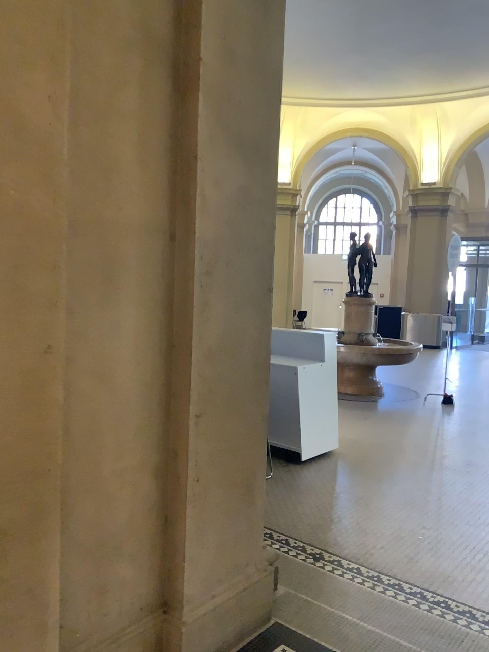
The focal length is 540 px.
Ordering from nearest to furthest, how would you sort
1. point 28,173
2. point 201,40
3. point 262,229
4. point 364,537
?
point 28,173 < point 201,40 < point 262,229 < point 364,537

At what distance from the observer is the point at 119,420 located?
200cm

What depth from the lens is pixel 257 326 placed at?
8.09 ft

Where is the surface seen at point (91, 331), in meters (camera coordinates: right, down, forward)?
(-0.53, 0.04, 1.89)

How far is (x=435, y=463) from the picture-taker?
195 inches

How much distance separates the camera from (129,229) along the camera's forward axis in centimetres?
199

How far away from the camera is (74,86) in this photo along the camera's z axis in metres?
1.76

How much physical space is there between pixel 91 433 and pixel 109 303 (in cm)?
46

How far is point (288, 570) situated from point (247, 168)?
85.4 inches

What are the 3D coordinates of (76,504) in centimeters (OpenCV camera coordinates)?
(-58, 64, 188)

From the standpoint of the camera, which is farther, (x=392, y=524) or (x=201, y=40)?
(x=392, y=524)

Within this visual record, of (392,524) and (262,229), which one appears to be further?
(392,524)

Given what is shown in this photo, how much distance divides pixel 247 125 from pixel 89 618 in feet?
6.59

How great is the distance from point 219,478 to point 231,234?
1045 mm

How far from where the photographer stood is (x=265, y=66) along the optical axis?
237 centimetres

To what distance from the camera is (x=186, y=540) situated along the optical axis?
2.23m

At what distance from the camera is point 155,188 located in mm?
2062

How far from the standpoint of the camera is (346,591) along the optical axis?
9.32 ft

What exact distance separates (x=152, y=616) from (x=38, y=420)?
1.05m

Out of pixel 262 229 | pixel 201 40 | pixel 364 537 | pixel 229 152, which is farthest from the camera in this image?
pixel 364 537

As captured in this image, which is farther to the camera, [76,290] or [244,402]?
[244,402]

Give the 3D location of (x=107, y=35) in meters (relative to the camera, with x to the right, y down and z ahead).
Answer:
(-0.46, -0.96, 1.83)

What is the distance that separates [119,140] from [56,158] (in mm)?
365
